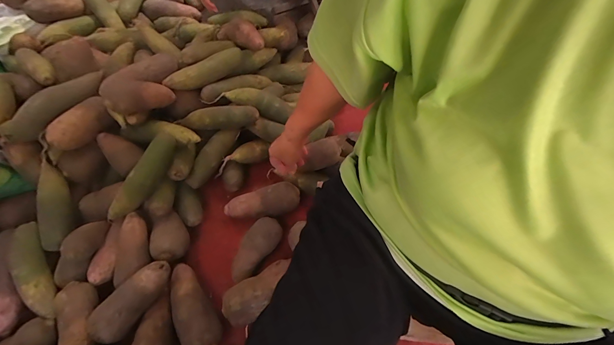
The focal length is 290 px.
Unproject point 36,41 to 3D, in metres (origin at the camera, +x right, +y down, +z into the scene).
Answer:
(-0.748, -0.364, 0.804)

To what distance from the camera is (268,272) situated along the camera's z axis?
0.613m

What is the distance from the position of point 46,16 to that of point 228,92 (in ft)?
2.241

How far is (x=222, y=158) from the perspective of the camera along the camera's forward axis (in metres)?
0.722

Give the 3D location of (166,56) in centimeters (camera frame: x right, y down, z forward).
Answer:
(-33.3, -27.4, 68.7)

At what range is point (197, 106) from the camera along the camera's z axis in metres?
0.725

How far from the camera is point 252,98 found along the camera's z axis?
70.8cm

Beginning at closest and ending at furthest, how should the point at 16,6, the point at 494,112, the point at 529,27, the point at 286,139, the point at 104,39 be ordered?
the point at 529,27 → the point at 494,112 → the point at 286,139 → the point at 104,39 → the point at 16,6

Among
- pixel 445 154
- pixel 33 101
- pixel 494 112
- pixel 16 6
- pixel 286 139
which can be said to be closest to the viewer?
pixel 494 112

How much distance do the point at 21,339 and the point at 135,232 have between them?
0.257 metres

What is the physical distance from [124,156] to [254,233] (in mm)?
337

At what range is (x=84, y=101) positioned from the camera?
2.151ft

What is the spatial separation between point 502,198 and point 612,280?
0.076 metres

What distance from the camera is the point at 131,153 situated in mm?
653

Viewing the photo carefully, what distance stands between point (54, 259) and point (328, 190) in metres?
0.634

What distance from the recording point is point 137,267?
2.018ft

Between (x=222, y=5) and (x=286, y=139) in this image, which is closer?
(x=286, y=139)

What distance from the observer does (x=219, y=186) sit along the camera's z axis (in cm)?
74.7

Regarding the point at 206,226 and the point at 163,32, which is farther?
the point at 163,32

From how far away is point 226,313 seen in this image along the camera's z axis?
1.848ft

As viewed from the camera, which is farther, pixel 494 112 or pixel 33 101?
pixel 33 101

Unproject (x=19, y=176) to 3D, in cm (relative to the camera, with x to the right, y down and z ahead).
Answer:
(-63.4, 0.8, 64.1)

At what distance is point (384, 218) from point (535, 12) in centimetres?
20.0
